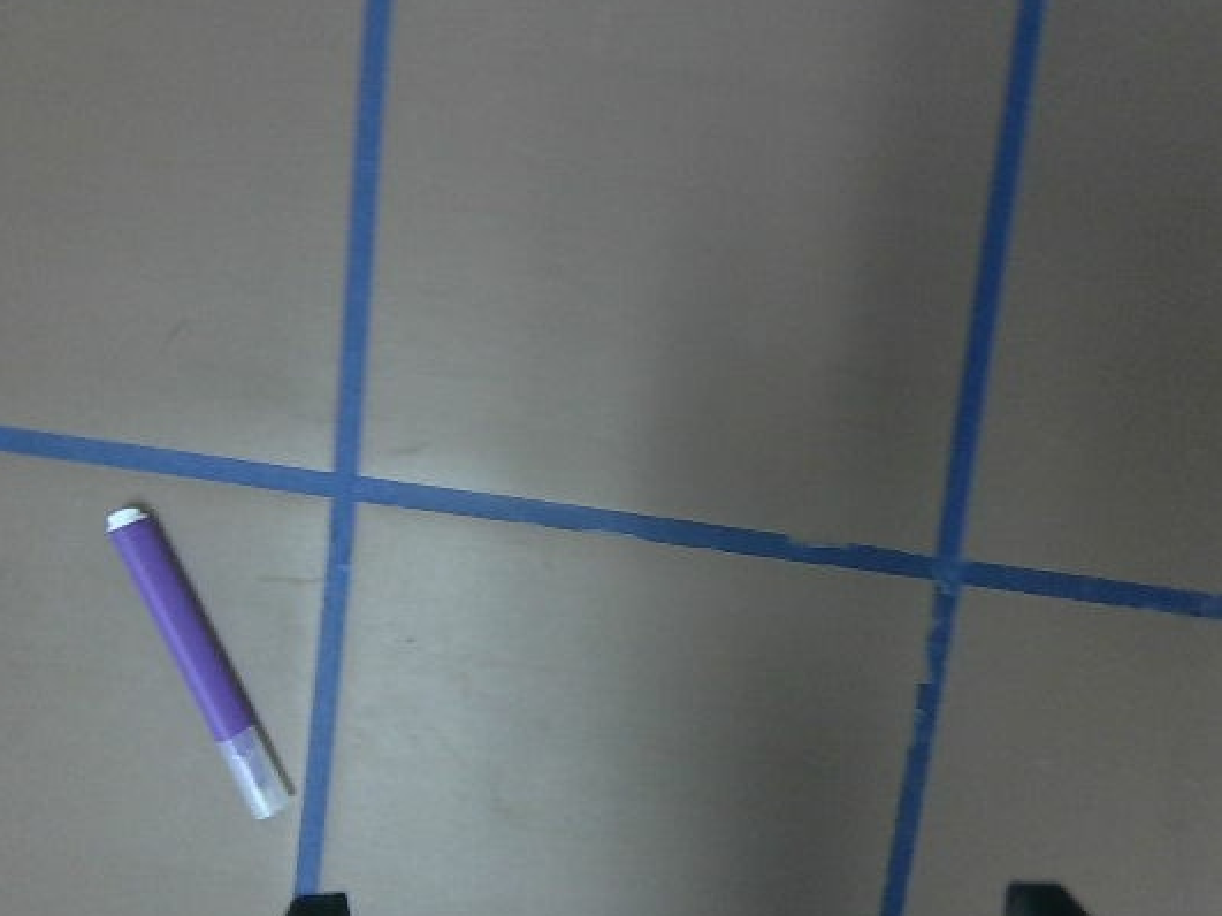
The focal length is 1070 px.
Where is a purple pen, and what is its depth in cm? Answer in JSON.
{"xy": [139, 542], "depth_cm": 41.7}
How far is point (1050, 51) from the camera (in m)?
0.398
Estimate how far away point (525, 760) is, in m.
0.437
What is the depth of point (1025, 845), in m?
0.441
